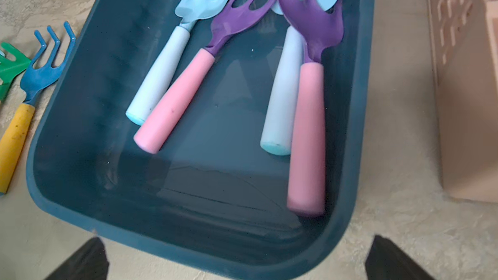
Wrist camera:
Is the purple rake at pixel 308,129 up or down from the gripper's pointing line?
down
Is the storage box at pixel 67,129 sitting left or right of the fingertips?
left
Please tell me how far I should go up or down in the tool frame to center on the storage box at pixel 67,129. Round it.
down: 4 cm
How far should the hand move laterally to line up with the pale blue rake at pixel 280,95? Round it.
right: 3 cm
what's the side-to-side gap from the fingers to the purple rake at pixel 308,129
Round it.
right: 5 cm
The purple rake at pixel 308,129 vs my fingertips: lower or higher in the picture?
higher
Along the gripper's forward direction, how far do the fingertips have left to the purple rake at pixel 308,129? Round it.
approximately 11 cm
